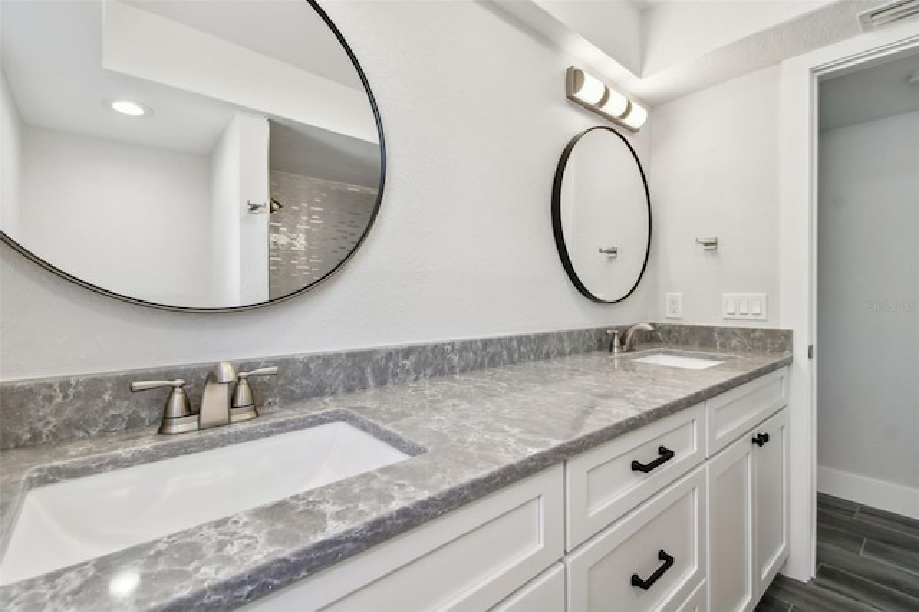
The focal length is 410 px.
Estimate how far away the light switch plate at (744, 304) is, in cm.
179.8
